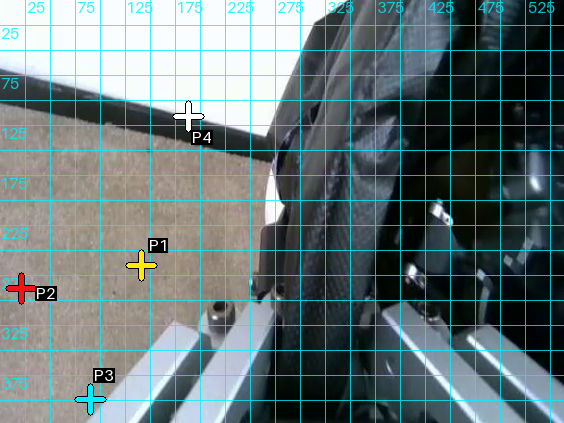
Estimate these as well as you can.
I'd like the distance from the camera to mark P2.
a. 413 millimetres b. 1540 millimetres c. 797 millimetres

a. 413 millimetres

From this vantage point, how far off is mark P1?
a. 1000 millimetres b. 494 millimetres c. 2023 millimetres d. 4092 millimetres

b. 494 millimetres

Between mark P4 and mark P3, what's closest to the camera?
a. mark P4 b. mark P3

b. mark P3

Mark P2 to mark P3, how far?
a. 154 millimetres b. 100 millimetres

a. 154 millimetres

